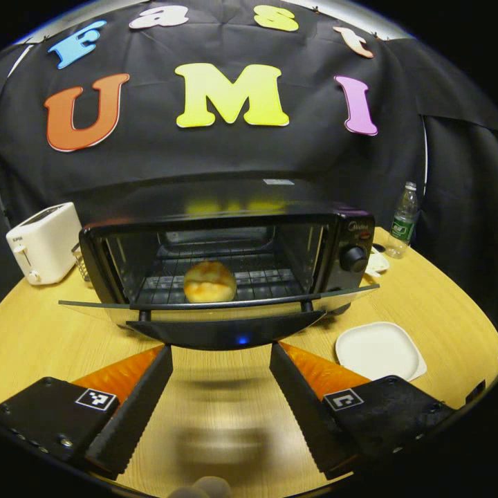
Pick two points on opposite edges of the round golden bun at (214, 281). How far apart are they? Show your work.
True size ≈ 5.8 cm
Edges: (184, 281), (234, 281)
Size in pixels = 234 − 184 = 50 px
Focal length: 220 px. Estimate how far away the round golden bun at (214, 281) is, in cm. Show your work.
Depth = focal length × true size / size in pixels = 220 × 5.8 / 50 = 25.5 cm
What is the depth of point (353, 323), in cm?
27.5
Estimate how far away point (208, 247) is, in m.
0.390
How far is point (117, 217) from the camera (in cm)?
21.0
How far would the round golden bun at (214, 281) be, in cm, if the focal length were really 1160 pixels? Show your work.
Depth = focal length × true size / size in pixels = 1160 × 5.8 / 50 = 134.6 cm
